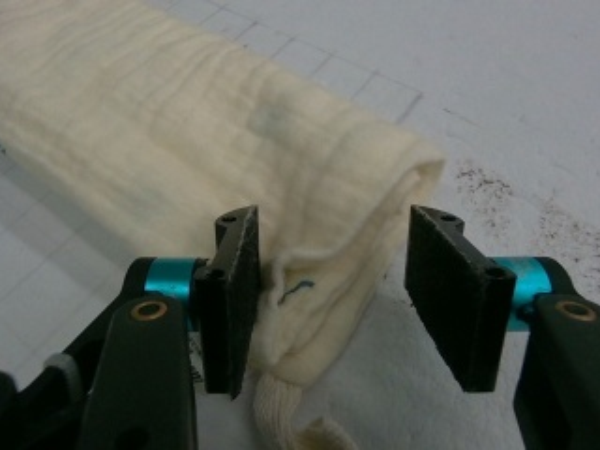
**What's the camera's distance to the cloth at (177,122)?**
~12 centimetres

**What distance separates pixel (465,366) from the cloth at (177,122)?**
~9 centimetres

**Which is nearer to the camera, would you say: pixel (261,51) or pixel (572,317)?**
pixel (572,317)

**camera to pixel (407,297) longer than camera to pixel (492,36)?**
no

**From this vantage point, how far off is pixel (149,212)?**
~10 centimetres

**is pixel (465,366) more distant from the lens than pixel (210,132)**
no

